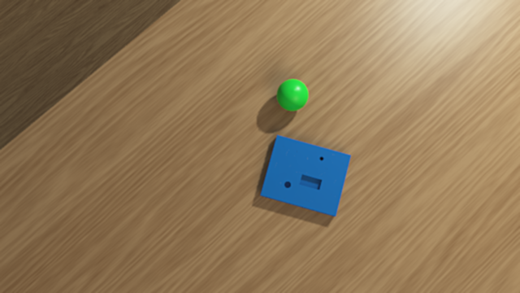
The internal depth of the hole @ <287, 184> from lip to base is 0.007 metres.
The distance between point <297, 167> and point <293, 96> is 0.094 metres.
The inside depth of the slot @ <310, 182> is 0.006 metres.
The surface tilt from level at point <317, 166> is 0 deg.
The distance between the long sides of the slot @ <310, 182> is 0.014 metres.
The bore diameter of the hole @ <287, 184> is 0.009 metres.
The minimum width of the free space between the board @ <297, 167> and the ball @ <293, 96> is 0.035 metres.
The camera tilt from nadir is 9 deg.
